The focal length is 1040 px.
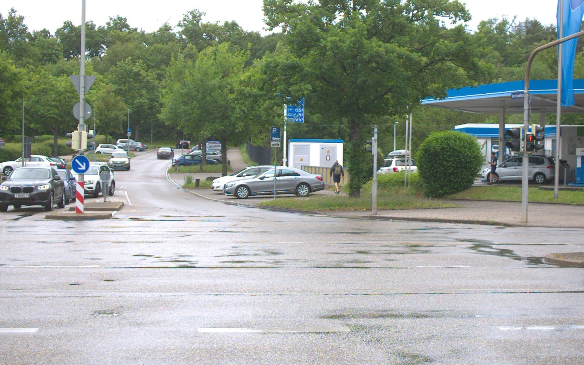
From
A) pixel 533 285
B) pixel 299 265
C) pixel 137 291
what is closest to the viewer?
pixel 137 291

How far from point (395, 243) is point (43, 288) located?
11074mm

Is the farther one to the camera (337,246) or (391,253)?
(337,246)

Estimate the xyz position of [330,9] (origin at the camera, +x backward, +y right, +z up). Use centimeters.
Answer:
(-4194, 164, 676)

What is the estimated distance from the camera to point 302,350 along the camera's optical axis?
930 cm

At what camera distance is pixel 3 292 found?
13.2 m

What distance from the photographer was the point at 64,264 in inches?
688

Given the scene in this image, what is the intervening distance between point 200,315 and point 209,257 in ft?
25.2

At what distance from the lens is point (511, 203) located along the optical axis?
41485 mm

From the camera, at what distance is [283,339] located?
9778 mm

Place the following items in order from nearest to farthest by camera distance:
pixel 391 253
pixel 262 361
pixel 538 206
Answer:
pixel 262 361 → pixel 391 253 → pixel 538 206

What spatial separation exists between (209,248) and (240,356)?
12.3 metres

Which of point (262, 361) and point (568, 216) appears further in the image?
point (568, 216)

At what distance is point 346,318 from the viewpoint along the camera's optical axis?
11376mm

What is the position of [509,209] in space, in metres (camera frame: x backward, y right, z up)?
(-38.05, 8.03, -1.10)

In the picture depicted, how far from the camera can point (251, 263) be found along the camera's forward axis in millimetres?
17921

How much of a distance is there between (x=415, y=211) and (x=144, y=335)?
94.2 ft

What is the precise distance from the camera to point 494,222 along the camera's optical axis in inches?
1250

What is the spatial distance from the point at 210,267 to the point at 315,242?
5944 mm

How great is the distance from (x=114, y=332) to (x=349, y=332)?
2.27 meters

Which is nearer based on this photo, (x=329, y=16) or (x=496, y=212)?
(x=496, y=212)

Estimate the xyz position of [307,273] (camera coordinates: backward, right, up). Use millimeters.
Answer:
(-16298, 266, -1469)

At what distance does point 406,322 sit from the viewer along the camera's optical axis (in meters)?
11.1
